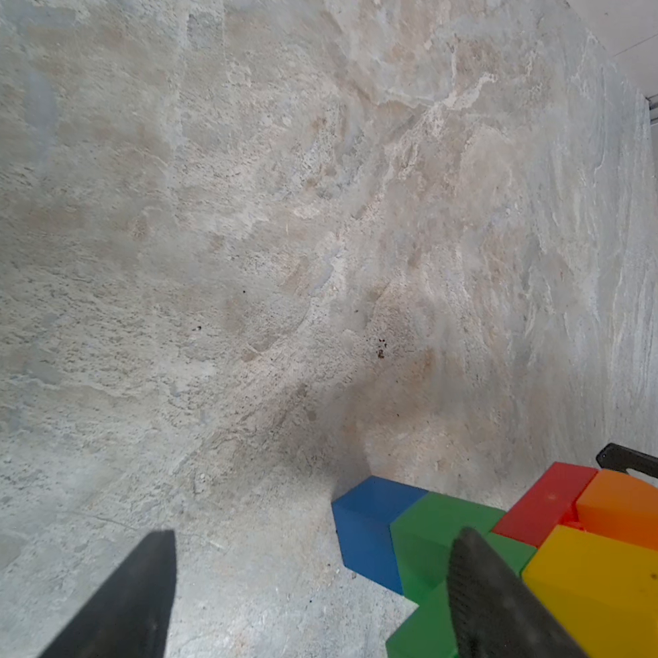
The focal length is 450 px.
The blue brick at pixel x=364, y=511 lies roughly 12.2 cm from the fingertips.
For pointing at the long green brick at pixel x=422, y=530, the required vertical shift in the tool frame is down.
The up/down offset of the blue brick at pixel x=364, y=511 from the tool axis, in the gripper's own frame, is 9.0 cm down.
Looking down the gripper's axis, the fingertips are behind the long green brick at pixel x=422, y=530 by 5.8 cm.
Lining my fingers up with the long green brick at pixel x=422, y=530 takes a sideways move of 4.5 cm to the right.
